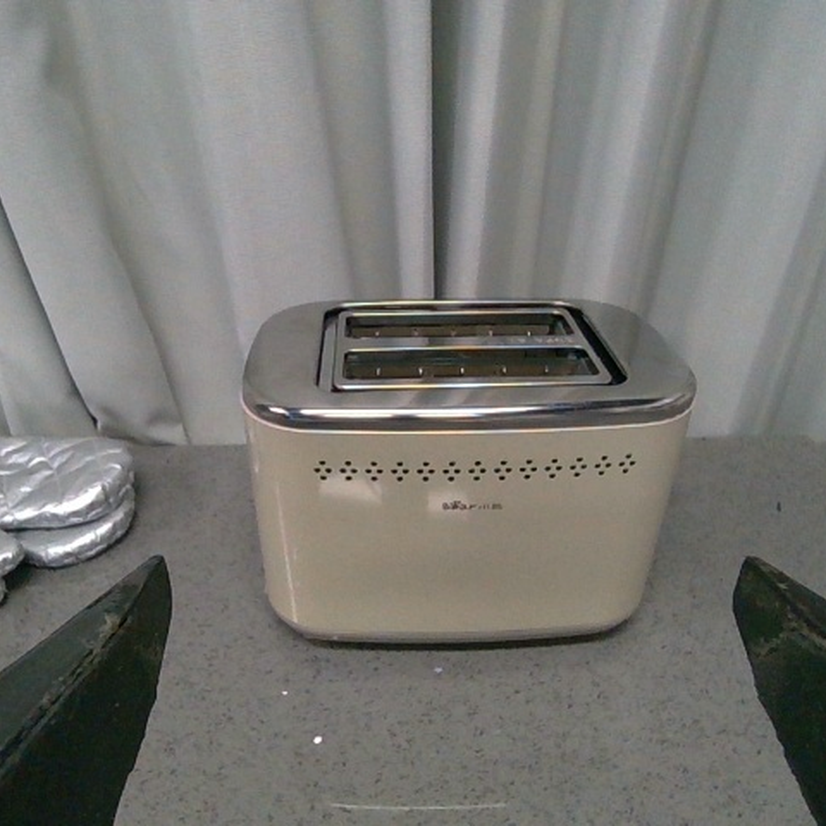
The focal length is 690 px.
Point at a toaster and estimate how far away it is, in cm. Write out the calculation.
Pixel: (463, 460)
Opposite edges: (252, 471), (673, 471)
Apparent size = 673 - 252 = 421 px
True size ≈ 23.1 cm
Depth = focal length · true size / apparent size = 690 · 23.1 / 421 = 37.9 cm
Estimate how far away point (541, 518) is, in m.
0.38
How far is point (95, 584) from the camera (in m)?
0.49
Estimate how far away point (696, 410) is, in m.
0.66
